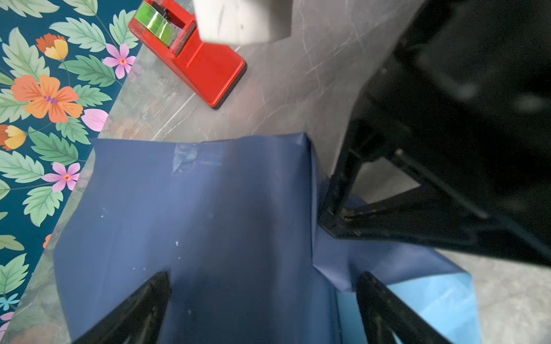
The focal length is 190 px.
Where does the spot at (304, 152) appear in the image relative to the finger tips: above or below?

In the image, the spot at (304, 152) is above the finger tips.

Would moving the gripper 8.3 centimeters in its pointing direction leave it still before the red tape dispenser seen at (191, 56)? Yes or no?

yes

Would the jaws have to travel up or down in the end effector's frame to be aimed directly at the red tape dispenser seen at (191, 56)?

For pointing at the red tape dispenser seen at (191, 56), the required vertical shift in the gripper's frame is up.

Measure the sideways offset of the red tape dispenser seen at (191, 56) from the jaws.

Roughly 6.7 centimeters to the left for the red tape dispenser seen at (191, 56).

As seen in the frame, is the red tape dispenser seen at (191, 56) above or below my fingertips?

In the frame, the red tape dispenser seen at (191, 56) is above the fingertips.

